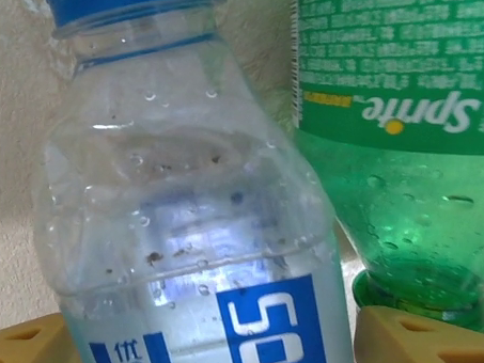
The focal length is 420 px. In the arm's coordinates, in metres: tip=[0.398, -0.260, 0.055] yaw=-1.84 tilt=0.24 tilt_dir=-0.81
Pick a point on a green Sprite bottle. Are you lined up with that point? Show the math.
Green Sprite bottle: pixel (420, 125)
Going straight down, the gripper lands at: (216, 327)
Error right in the image ≈ 0.028 m
Error up in the image ≈ 0.048 m
Image right, in the arm's axes = (cos(yaw), sin(yaw)) = (cos(-1.84), sin(-1.84)) = (-0.266, -0.964)
Image up, in the arm's axes = (-sin(yaw), cos(yaw)) = (0.964, -0.266)
Move = error right × image right + error up × image up = 0.028 × (-0.266, -0.964) + 0.048 × (0.964, -0.266) = (0.039, -0.040) m
New position = tip + move = (0.398, -0.260) + (0.039, -0.040) = (0.437, -0.300) m
Length of the move = √(0.039² + (-0.040)²) = 0.056 m
Lined up (within 0.02 m)? 0.056 ≥ 0.02, so no
